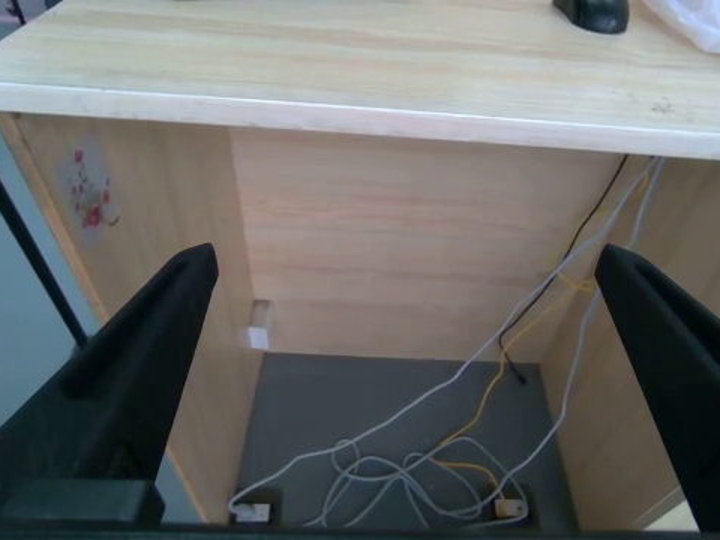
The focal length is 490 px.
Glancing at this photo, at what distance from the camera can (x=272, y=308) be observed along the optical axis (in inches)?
45.67

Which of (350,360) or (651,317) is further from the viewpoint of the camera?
(350,360)

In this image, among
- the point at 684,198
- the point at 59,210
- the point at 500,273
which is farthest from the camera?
the point at 500,273

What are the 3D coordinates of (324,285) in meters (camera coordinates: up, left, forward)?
(-0.037, 0.080, 1.110)

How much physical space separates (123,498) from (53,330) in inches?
57.33

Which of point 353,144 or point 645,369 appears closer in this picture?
point 645,369

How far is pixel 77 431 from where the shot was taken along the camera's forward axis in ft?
0.25

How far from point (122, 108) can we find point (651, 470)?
36.62 inches

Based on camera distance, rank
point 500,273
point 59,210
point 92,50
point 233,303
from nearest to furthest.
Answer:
point 92,50, point 59,210, point 233,303, point 500,273

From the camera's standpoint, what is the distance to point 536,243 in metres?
1.01

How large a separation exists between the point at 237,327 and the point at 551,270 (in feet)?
2.21

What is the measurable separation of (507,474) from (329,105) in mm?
1048

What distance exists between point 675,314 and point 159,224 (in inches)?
22.61

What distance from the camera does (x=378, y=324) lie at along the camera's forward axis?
120.6 cm

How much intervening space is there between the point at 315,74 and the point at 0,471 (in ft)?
0.96

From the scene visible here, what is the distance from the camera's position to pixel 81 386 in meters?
0.09

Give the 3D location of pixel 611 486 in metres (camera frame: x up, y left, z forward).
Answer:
(-0.421, -0.487, 0.934)

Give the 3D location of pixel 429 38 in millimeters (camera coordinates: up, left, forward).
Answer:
(175, -52, 375)

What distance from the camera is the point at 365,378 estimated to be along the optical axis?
1.22 m

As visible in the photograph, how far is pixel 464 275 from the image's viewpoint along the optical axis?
3.542 feet

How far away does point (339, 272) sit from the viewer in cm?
108.2

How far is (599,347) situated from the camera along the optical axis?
3.260ft

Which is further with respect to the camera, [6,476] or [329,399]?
[329,399]
